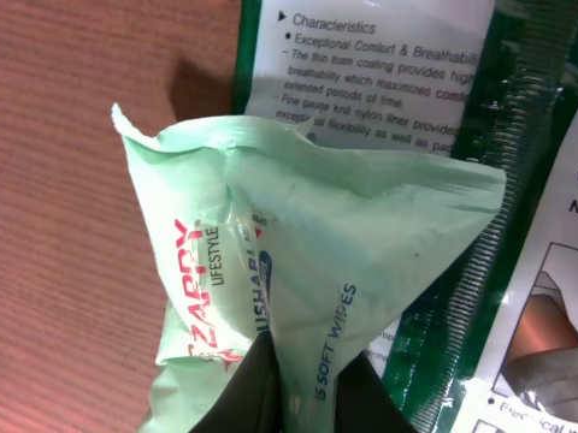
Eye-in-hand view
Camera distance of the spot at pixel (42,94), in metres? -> 0.115 metres.
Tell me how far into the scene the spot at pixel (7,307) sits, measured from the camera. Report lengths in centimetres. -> 14.2 centimetres.
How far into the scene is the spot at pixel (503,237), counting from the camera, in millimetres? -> 81 millimetres.
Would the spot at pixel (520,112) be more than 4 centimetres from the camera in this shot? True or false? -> True.
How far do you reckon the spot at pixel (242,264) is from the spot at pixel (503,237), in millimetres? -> 58 millimetres.
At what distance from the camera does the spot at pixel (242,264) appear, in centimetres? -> 9.2 centimetres.
